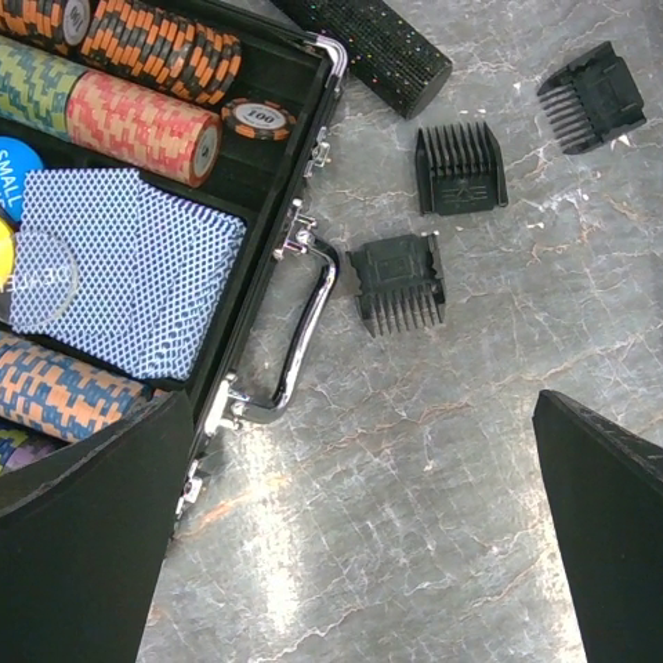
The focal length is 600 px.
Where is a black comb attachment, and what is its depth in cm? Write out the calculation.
Pixel: (590, 97)
Edges: (571, 62), (610, 140)
Apparent size = sqrt((610 - 571)^2 + (140 - 62)^2) = 87 px
Actual size: about 4.9 cm
Depth = focal length * actual size / apparent size = 600 * 4.9 / 87 = 33.8 cm
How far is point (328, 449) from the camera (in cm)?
33.4
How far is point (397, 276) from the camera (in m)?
0.328
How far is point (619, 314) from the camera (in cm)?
34.3
